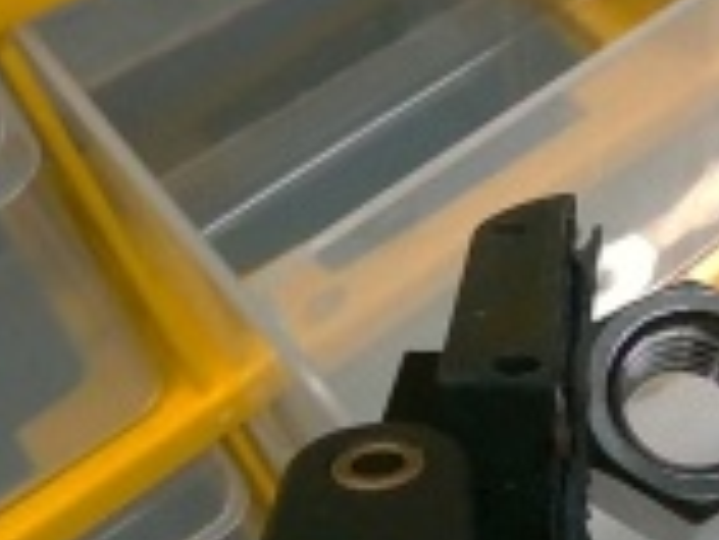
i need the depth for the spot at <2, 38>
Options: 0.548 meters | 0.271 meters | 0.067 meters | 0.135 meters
0.135 meters
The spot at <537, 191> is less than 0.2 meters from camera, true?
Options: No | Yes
Yes
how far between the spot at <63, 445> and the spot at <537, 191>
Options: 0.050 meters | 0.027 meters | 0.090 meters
0.090 meters
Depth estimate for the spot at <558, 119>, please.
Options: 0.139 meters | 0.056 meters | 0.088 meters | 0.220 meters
0.139 meters
